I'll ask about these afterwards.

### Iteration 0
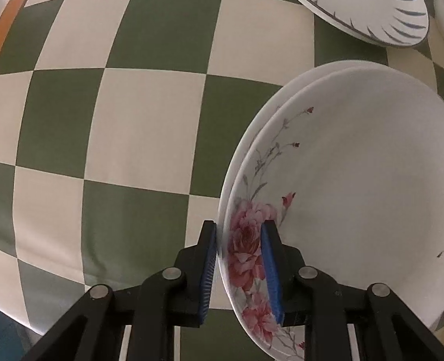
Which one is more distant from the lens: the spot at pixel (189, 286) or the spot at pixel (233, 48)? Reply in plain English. Of the spot at pixel (189, 286) and the spot at pixel (233, 48), the more distant from the viewpoint is the spot at pixel (233, 48).

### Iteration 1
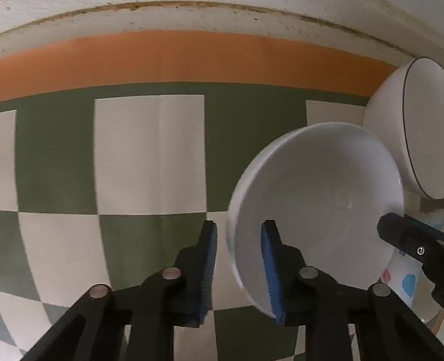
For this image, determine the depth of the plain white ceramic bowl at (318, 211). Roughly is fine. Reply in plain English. The estimated depth of the plain white ceramic bowl at (318, 211) from the camera is 15cm.
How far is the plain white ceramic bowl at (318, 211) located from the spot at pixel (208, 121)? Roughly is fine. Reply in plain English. Measured in 3D, the distance from the plain white ceramic bowl at (318, 211) to the spot at pixel (208, 121) is 10cm.
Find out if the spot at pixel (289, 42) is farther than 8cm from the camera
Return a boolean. true
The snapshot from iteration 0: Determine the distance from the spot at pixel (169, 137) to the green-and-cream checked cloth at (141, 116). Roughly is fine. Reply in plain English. A string stretched from the spot at pixel (169, 137) to the green-and-cream checked cloth at (141, 116) would measure 3cm.
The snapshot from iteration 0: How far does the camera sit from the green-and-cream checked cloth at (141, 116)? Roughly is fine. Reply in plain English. The scene depth at the green-and-cream checked cloth at (141, 116) is 17cm.
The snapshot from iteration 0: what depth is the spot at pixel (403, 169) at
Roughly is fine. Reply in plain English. The z-distance from the camera to the spot at pixel (403, 169) is 16cm.
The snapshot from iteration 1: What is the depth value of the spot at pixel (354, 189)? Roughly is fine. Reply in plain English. Relative to the camera, the spot at pixel (354, 189) sits at a depth of 15cm.
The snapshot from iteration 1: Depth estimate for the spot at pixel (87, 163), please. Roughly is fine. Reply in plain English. The camera's distance to the spot at pixel (87, 163) comes out to 15cm.
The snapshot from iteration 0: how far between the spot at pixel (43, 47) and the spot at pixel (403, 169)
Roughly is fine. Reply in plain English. As the crow flies, the spot at pixel (43, 47) to the spot at pixel (403, 169) is 34cm.
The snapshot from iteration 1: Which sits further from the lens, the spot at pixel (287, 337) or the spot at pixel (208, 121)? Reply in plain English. For the spot at pixel (208, 121) versus the spot at pixel (287, 337), the deeper object is the spot at pixel (287, 337).
